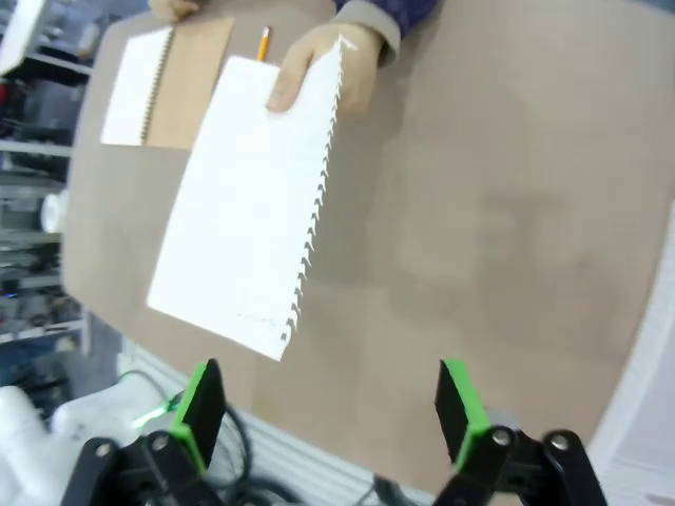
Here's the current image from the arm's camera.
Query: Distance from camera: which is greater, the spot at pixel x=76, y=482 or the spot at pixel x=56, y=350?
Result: the spot at pixel x=56, y=350
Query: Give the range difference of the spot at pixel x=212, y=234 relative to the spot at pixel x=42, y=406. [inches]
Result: -86.5 inches
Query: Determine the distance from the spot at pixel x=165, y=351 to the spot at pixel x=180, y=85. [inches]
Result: 16.0 inches
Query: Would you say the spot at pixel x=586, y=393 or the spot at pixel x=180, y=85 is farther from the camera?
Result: the spot at pixel x=180, y=85
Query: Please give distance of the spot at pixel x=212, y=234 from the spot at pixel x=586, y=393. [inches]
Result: 14.2 inches
